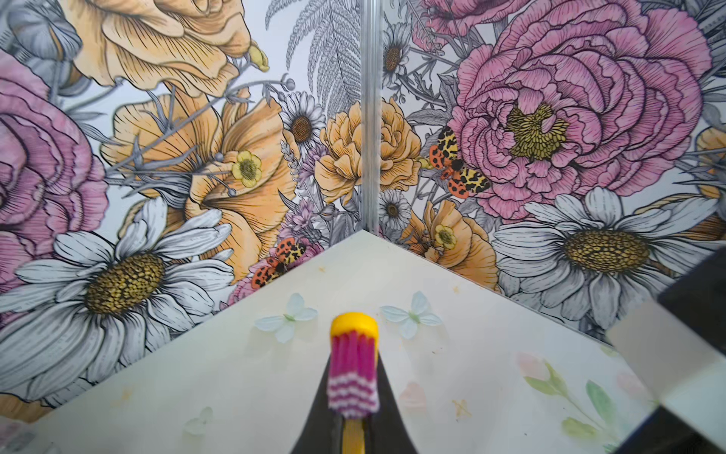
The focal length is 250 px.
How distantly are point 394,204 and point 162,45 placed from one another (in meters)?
0.573

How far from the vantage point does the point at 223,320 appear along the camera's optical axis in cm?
49.7

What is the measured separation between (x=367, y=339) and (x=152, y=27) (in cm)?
47.3

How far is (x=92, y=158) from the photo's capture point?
0.335 meters

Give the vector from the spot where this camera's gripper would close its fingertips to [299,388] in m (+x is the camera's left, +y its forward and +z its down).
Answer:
(0.085, 0.290, 0.189)

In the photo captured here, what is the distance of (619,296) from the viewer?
452mm

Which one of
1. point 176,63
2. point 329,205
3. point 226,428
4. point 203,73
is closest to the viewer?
point 226,428

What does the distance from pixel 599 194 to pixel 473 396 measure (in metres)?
0.369

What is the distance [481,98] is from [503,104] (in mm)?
42

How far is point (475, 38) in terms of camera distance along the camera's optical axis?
1.533 feet

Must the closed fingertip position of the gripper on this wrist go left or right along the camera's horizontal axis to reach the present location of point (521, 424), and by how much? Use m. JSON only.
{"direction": "right", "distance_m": 0.221}

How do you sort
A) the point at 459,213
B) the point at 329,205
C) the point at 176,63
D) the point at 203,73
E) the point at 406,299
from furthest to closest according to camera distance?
1. the point at 329,205
2. the point at 459,213
3. the point at 406,299
4. the point at 203,73
5. the point at 176,63

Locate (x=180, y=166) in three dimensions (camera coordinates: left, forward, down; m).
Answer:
(0.280, 0.408, -0.080)

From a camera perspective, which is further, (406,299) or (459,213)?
(459,213)

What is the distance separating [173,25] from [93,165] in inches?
8.25

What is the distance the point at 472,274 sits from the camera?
0.641 m

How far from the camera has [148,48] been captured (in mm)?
346

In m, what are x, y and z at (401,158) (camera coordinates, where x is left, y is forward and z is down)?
(-0.121, 0.671, -0.151)

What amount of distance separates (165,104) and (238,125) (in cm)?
10.8

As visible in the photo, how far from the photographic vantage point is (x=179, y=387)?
390 mm

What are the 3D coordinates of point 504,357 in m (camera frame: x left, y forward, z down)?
(-0.244, 0.417, 0.212)

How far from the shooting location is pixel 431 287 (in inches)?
22.04

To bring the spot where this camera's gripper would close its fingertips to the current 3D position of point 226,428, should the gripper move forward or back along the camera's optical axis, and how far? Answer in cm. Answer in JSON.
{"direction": "forward", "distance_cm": 24.7}

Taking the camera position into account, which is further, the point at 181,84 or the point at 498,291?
the point at 498,291

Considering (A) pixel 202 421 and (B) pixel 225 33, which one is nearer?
(A) pixel 202 421

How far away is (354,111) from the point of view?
649 mm

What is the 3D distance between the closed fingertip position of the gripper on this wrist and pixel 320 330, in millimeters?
408
